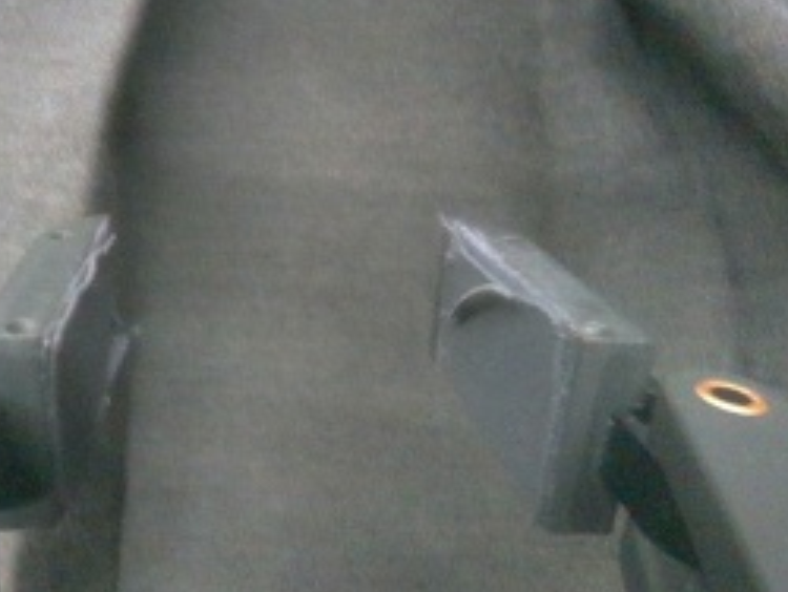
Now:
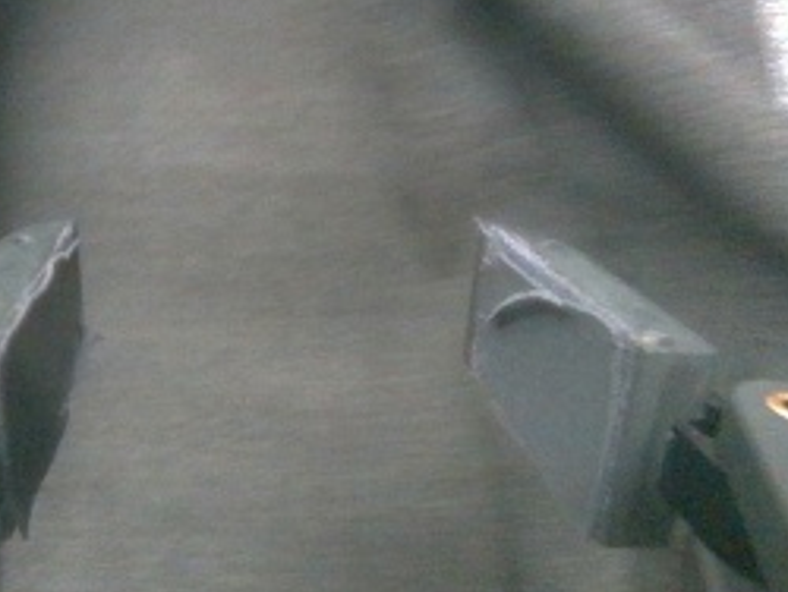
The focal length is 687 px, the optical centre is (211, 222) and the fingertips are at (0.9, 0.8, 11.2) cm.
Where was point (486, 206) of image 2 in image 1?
[620, 230]
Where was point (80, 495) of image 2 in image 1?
[201, 500]
